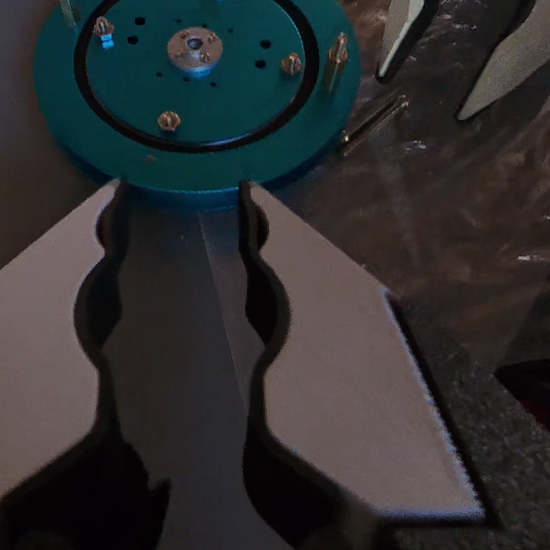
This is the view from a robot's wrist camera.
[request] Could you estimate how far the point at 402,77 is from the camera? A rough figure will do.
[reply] Around 9 inches.
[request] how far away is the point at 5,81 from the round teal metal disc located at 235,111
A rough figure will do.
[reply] Somewhere around 4 inches.
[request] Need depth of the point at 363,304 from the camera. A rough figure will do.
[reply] Roughly 4 inches from the viewpoint.
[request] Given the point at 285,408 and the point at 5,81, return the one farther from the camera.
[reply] That would be the point at 5,81.
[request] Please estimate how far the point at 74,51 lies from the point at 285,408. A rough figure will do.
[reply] Approximately 7 inches.
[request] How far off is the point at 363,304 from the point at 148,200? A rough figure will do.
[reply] roughly 4 inches
